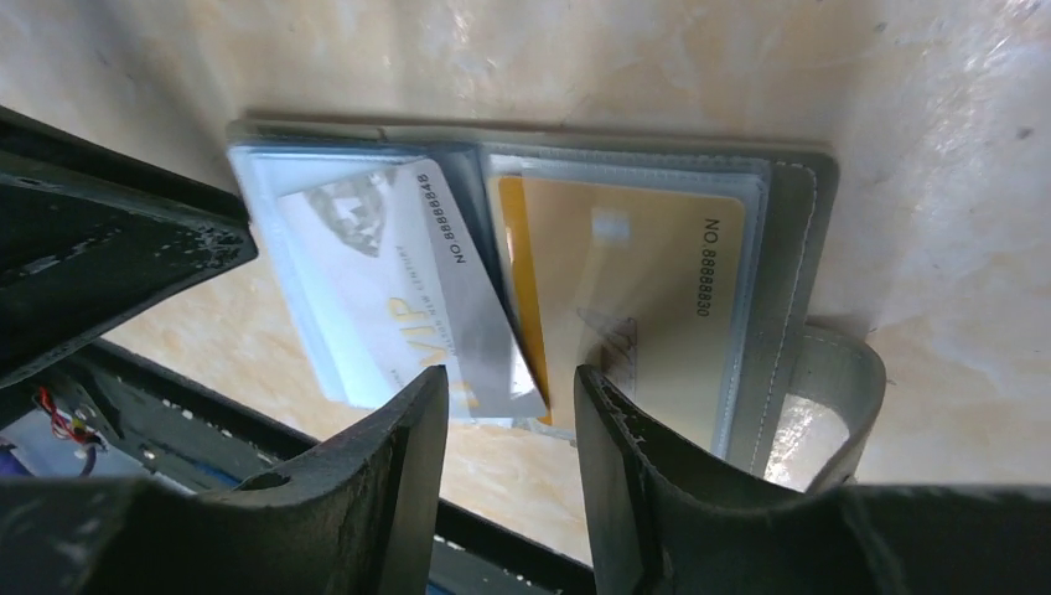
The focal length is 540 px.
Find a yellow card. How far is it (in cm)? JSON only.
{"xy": [622, 254], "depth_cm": 12.2}
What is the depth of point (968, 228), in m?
0.095
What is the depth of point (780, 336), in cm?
12.2
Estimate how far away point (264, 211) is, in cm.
15.1
